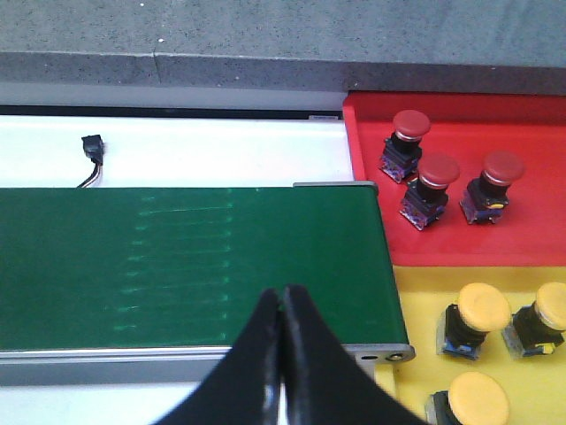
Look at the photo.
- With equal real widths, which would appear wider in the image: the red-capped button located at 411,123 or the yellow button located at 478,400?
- The yellow button
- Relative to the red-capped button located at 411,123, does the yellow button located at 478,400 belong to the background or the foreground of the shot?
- The foreground
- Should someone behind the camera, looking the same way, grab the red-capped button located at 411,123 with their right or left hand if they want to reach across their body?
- Left
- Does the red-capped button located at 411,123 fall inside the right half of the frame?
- Yes
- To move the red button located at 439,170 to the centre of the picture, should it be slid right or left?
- Left
